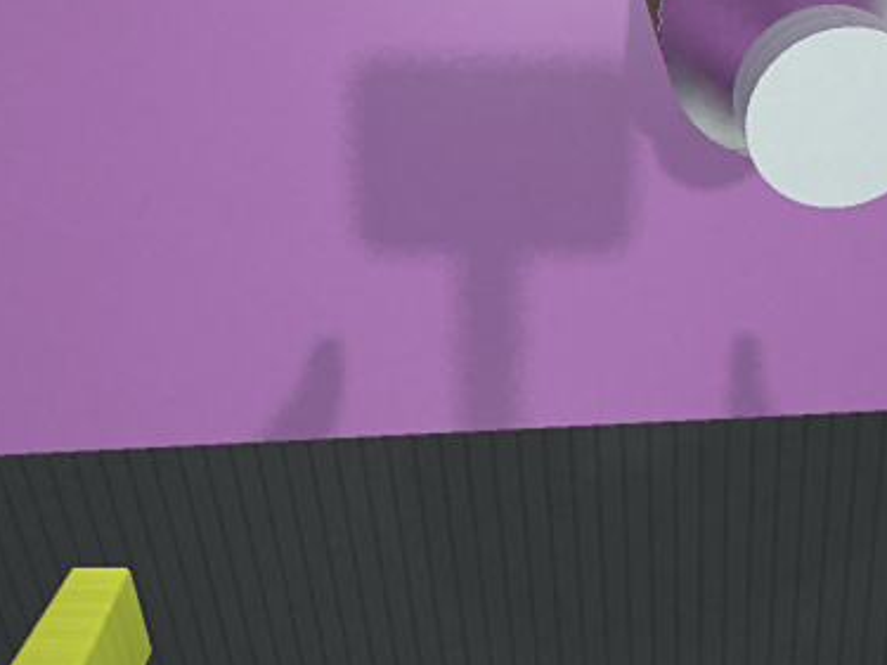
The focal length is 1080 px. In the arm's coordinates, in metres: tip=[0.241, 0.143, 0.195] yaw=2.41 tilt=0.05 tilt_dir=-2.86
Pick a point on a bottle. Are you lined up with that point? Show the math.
Bottle: pixel (784, 31)
Going straight down, the gripper lands at: (565, 64)
Error right in the picture ≈ 0.034 m
Error up in the picture ≈ 0.045 m
Picture right, in the arm's axes = (cos(yaw), sin(yaw)) = (cos(2.41), sin(2.41)) = (-0.744, 0.668)
Picture up, in the arm's axes = (-sin(yaw), cos(yaw)) = (-0.668, -0.744)
Move = error right × picture right + error up × picture up = 0.034 × (-0.744, 0.668) + 0.045 × (-0.668, -0.744) = (-0.055, -0.011) m
Target = tip + move = (0.241, 0.143) + (-0.055, -0.011) = (0.186, 0.132) m
Distance to move = √((-0.055)² + (-0.011)²) = 0.056 m
Lined up (within 0.02 m)? 0.056 ≥ 0.02, so no
